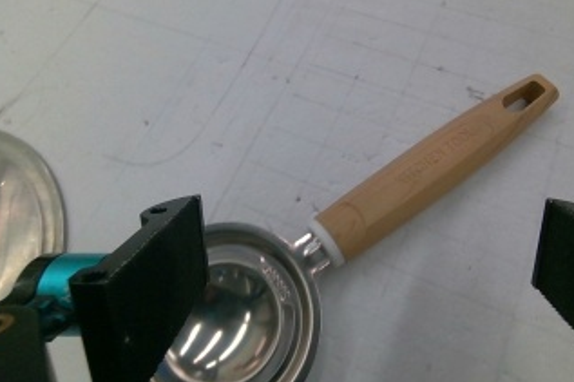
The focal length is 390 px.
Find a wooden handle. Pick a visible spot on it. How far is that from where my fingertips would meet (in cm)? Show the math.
Where the fingertips would meet: at (365, 221), depth ≈ 11.4 cm
Wooden handle: at (437, 163), depth ≈ 15.2 cm
Forward = object depth - fingertip depth = 15.2 - 11.4 = 3.8 cm
Right of the fingertips ≈ 3.1 cm
Down from the fingertips ≈ -2.0 cm
Distance = √(forward² + right² + down²) = √(3.8² + 3.1² + (-2.0)²) = 5.3 cm
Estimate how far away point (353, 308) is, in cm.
15.0
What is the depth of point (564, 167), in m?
0.17
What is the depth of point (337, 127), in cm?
18.1
